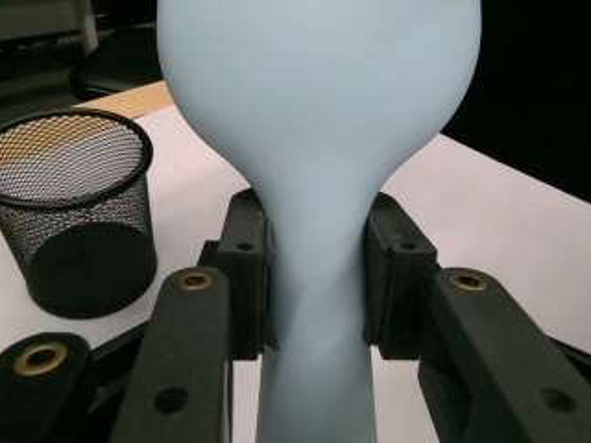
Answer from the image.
Camera distance of the spot at (285, 21)? Tell me briefly.

2.8 inches.

The spot at (135, 226) nearer to the lens than the spot at (191, 133)? Write 1 for yes and 0 for no.

1

Which is the more distant of the spot at (106, 235) and the spot at (141, 263)? Tell me briefly.

I think the spot at (141, 263).

